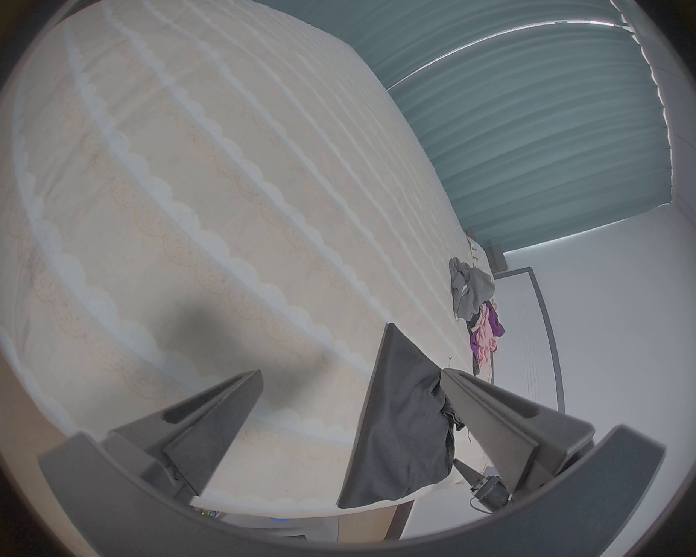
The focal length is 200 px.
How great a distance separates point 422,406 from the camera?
0.839ft

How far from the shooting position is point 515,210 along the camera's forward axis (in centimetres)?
125.0

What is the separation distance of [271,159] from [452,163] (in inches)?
60.99

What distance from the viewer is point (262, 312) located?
136 millimetres

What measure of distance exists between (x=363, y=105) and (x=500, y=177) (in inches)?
53.87

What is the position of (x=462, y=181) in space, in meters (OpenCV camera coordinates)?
(0.891, -0.758, 1.293)

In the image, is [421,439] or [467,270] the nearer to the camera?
[421,439]

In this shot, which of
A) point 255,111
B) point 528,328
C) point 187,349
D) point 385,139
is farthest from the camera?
point 528,328

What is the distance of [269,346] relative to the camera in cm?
13.3

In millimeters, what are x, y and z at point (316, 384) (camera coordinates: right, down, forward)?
(-27, 91, 153)

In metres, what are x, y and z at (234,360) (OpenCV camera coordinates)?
(-0.075, 0.053, 0.112)

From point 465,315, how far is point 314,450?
530 millimetres

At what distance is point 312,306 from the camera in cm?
17.1

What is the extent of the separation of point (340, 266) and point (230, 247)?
11.3 centimetres

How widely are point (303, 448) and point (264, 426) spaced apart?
43 mm

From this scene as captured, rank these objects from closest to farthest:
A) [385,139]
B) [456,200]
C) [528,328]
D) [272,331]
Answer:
[272,331] < [385,139] < [528,328] < [456,200]

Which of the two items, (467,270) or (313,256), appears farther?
(467,270)

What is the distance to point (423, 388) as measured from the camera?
268 mm

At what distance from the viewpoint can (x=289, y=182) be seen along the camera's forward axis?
0.600 ft

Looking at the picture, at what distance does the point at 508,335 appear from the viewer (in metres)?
1.05

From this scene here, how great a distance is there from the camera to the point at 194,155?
11.3cm

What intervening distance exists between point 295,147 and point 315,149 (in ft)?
0.12
